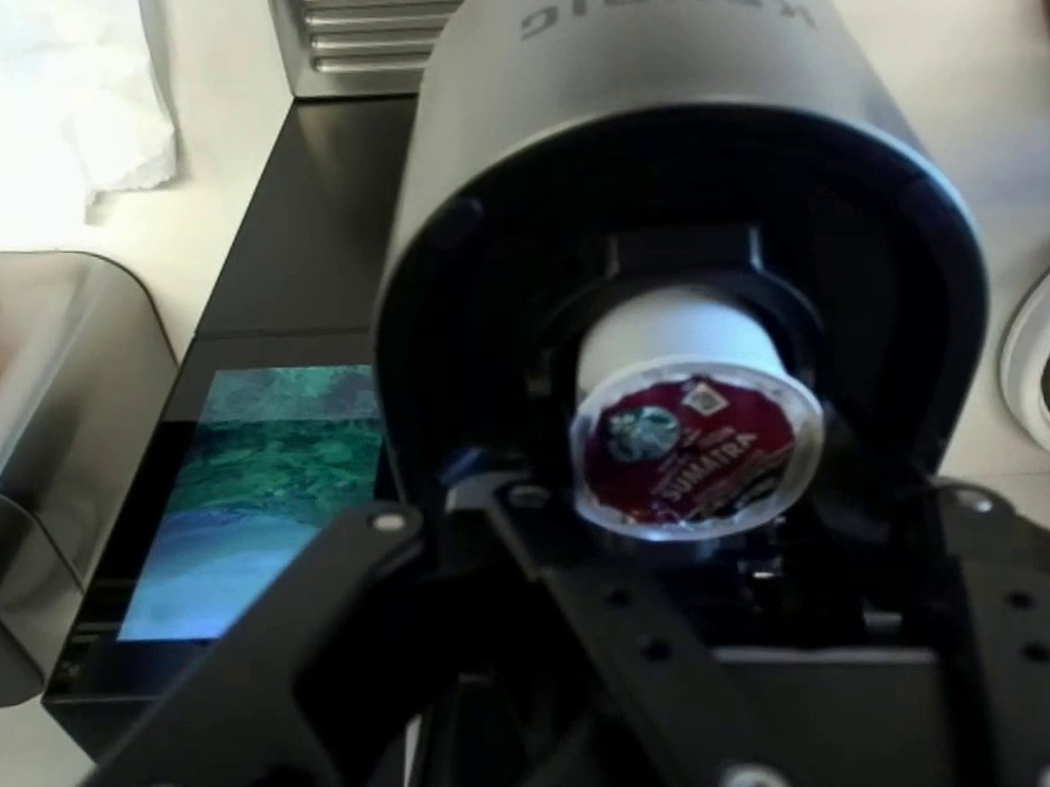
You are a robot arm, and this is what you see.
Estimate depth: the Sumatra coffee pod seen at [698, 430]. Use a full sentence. The camera is separated from the Sumatra coffee pod seen at [698, 430] by 14.8cm.
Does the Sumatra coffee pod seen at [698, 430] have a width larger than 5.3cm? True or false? false
